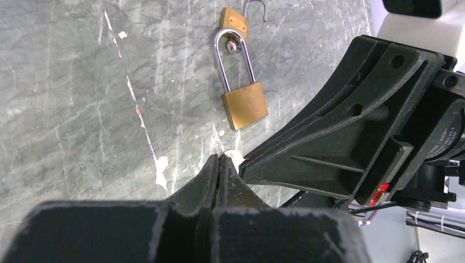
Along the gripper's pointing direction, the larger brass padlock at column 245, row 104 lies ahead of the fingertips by 12.5 centimeters.
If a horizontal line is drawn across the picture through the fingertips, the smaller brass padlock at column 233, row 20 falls above it.
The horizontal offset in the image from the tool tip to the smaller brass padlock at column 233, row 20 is 0.6 centimeters right.
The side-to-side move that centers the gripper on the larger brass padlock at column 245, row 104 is 2.1 centimeters right.
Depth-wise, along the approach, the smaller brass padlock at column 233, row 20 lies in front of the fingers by 20.0 centimeters.
